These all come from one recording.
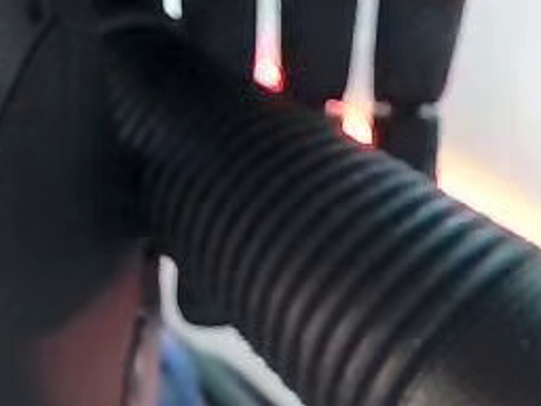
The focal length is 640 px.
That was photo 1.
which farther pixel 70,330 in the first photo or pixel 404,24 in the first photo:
pixel 404,24 in the first photo
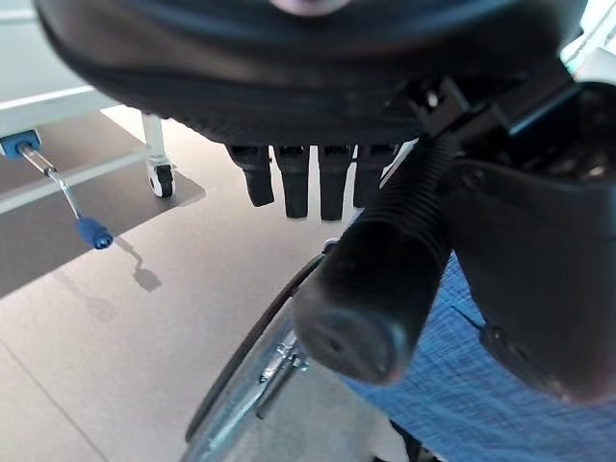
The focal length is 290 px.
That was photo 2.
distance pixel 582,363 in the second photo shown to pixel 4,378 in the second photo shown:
30.9 inches
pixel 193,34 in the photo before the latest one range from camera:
4.3 inches
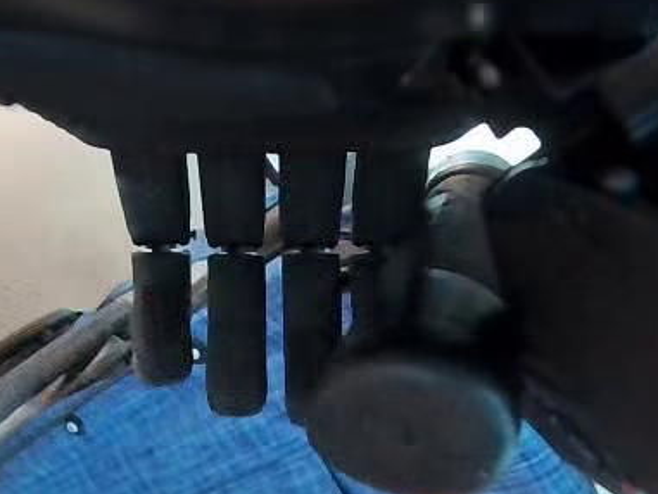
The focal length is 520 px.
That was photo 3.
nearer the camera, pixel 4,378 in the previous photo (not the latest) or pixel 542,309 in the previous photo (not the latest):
pixel 542,309 in the previous photo (not the latest)
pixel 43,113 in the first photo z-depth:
2.7 inches
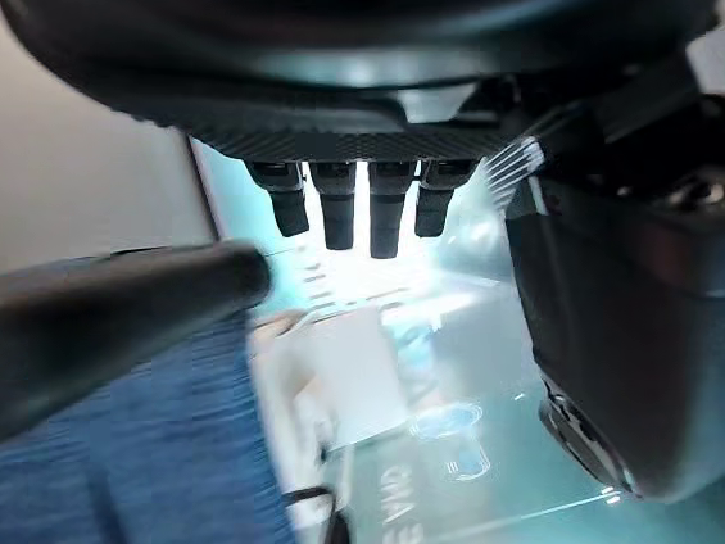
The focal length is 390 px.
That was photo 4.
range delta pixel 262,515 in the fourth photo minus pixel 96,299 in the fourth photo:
5.6 inches
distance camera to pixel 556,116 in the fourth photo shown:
2.4 inches
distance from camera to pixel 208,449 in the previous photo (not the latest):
12.8 inches
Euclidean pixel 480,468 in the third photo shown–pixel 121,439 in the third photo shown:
13.0 inches
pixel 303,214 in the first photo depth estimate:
2.9 inches
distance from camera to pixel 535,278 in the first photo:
2.7 inches
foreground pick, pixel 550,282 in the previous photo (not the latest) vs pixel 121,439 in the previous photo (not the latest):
pixel 550,282 in the previous photo (not the latest)
